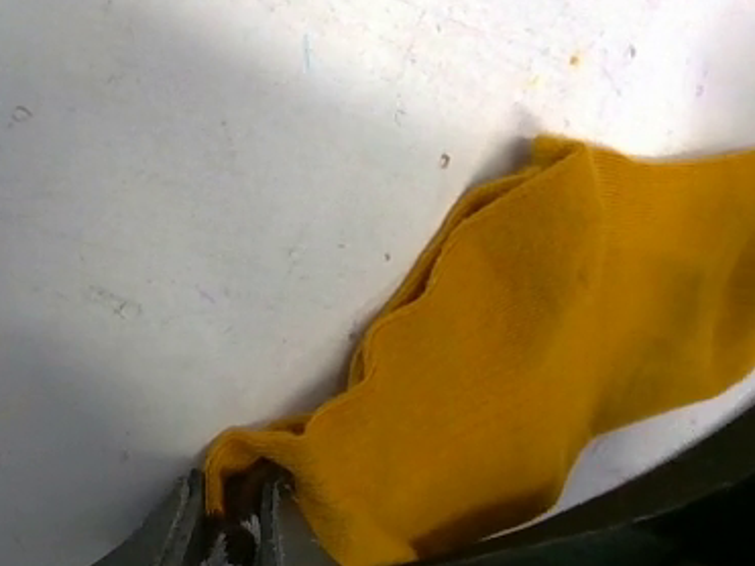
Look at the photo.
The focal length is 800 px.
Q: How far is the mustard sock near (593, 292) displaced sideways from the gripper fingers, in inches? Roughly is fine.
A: right: 3
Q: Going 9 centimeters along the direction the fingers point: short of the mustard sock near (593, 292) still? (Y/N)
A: N
